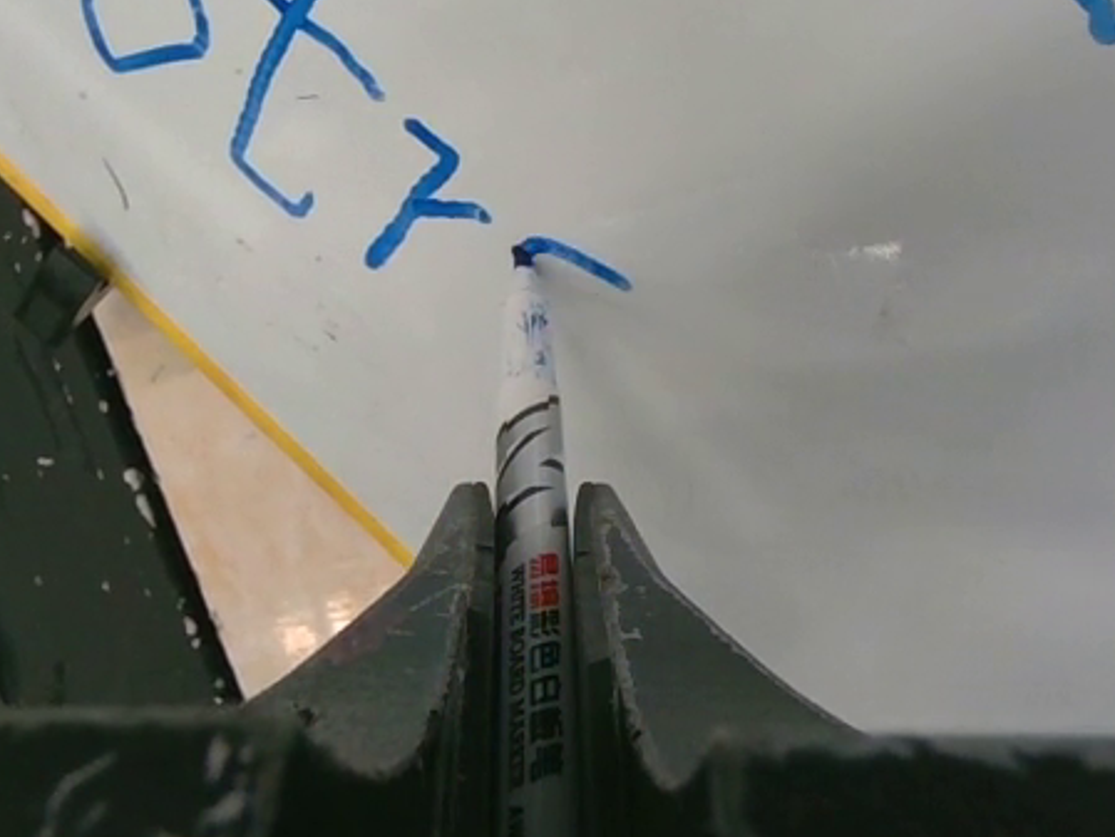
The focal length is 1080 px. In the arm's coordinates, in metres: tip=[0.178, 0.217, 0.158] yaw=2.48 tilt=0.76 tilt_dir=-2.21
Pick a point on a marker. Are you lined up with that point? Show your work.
Marker: at (542, 788)
Where the gripper would land if it went straight down: (562, 431)
Error right in the image ≈ 0.003 m
Error up in the image ≈ -0.008 m
Image right, in the arm's axes = (cos(yaw), sin(yaw)) = (cos(2.48), sin(2.48)) = (-0.789, 0.614)
Image up, in the arm's axes = (-sin(yaw), cos(yaw)) = (-0.614, -0.789)
Move = error right × image right + error up × image up = 0.003 × (-0.789, 0.614) + (-0.008) × (-0.614, -0.789) = (0.003, 0.008) m
New position = tip + move = (0.178, 0.217) + (0.003, 0.008) = (0.181, 0.225) m
Distance to move = √(0.003² + 0.008²) = 0.009 m
Lined up (within 0.02 m)? 0.009 < 0.02, so yes
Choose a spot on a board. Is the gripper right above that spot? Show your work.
Board: at (1054, 85)
Where the gripper would land if it went straight down: (562, 431)
Error right in the image ≈ 0.063 m
Error up in the image ≈ 0.056 m
Image right, in the arm's axes = (cos(yaw), sin(yaw)) = (cos(2.48), sin(2.48)) = (-0.789, 0.614)
Image up, in the arm's axes = (-sin(yaw), cos(yaw)) = (-0.614, -0.789)
Move = error right × image right + error up × image up = 0.063 × (-0.789, 0.614) + 0.056 × (-0.614, -0.789) = (-0.084, -0.006) m
New position = tip + move = (0.178, 0.217) + (-0.084, -0.006) = (0.094, 0.211) m
Distance to move = √((-0.084)² + (-0.006)²) = 0.084 m
Lined up (within 0.02 m)? 0.084 ≥ 0.02, so no
